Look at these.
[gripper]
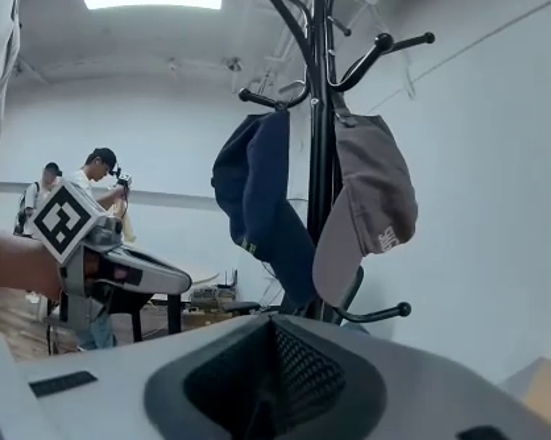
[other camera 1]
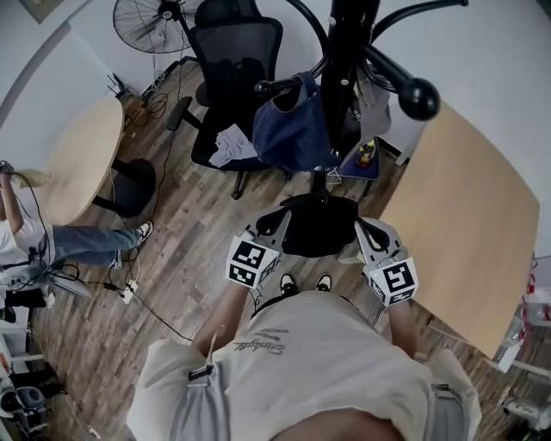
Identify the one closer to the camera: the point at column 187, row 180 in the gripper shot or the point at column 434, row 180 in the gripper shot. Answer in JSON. {"value": "point at column 434, row 180 in the gripper shot"}
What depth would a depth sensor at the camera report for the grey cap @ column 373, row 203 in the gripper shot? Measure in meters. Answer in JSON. {"value_m": 0.210}
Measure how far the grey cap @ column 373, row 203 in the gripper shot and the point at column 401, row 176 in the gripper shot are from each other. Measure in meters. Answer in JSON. {"value_m": 0.050}
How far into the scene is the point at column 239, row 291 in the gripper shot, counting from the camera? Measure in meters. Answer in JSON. {"value_m": 2.451}
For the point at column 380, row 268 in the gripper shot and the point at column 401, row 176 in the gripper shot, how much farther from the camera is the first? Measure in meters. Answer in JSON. {"value_m": 1.004}
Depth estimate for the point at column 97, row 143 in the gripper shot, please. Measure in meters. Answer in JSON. {"value_m": 2.045}
